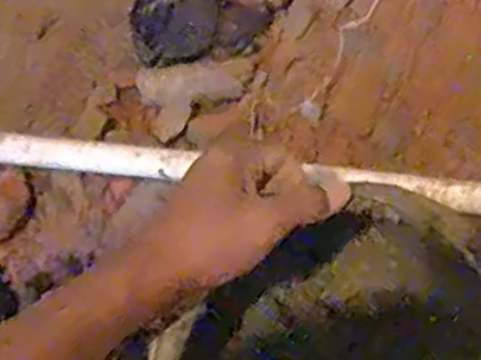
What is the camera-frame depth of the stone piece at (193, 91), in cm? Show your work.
Edge pixels: (135, 87), (253, 74)
True span across the view ≈ 11.1 cm
Apparent span = sqrt((253 - 135)^2 + (87 - 74)^2) = 119 px
Focal length ≈ 790 px
Distance = focal length * true span / apparent span = 790 * 11.1 / 119 = 73.7 cm
